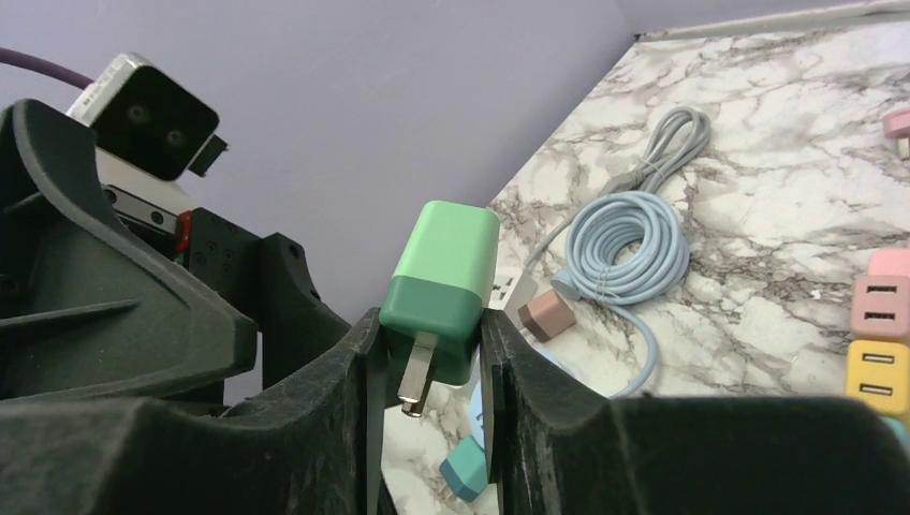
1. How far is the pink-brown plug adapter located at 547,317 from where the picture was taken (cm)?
47.0 centimetres
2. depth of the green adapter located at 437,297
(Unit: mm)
125 millimetres
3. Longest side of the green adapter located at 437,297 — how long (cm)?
6.2 centimetres
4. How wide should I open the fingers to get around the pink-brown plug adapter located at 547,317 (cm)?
4.6 centimetres
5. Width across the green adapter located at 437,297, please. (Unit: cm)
2.6 centimetres
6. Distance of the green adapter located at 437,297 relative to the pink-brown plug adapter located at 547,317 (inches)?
14.2 inches
